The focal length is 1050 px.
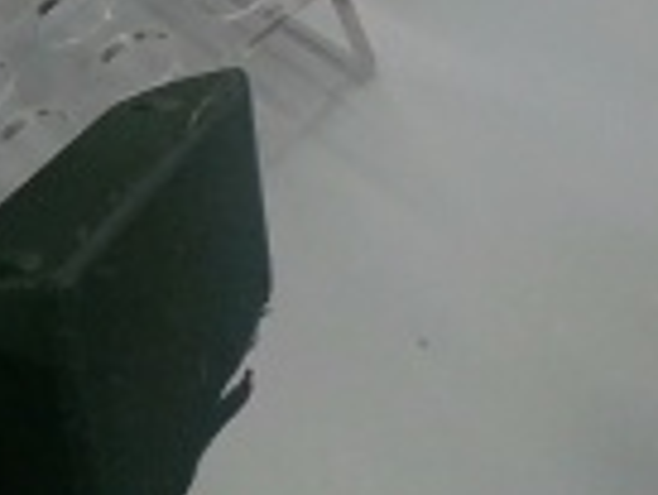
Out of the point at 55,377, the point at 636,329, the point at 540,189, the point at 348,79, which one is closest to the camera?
the point at 55,377

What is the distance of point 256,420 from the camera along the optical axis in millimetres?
199

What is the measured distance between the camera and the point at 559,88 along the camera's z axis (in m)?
0.216

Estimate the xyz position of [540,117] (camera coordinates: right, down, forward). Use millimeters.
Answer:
(44, -27, 214)

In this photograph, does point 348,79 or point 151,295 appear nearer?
point 151,295

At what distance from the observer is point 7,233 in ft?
0.264

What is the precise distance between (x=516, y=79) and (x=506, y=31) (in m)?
0.015

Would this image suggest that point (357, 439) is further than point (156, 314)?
Yes

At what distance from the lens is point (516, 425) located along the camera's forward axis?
0.182m

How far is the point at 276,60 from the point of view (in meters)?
0.238

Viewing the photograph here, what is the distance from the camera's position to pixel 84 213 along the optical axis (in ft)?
0.266

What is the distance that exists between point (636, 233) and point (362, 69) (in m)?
0.075

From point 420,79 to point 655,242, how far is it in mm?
68

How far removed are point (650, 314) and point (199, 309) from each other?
0.115m

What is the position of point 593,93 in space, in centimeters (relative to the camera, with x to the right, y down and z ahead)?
(5.5, -3.2, 21.3)

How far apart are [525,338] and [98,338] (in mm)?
123

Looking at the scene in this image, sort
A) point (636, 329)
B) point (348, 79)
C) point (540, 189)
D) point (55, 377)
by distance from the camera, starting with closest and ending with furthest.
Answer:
point (55, 377)
point (636, 329)
point (540, 189)
point (348, 79)

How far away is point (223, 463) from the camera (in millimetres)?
197

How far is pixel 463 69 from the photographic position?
227 millimetres

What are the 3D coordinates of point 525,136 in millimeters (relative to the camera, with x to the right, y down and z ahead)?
(41, -23, 213)

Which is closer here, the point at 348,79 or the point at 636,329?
the point at 636,329

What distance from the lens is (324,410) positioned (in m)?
0.195
